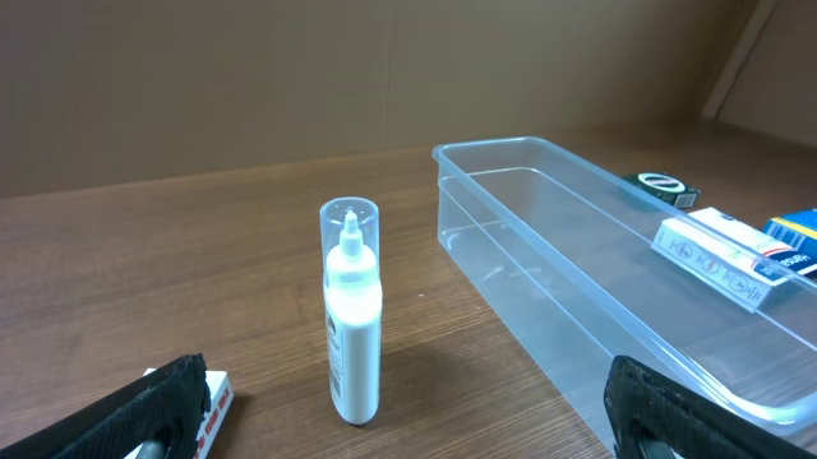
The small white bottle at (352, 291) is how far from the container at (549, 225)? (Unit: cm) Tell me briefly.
Just about 29.2cm.
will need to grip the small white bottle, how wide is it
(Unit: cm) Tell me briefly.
The small white bottle: about 2.8cm.
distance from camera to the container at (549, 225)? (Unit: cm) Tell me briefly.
43.7cm, roughly.
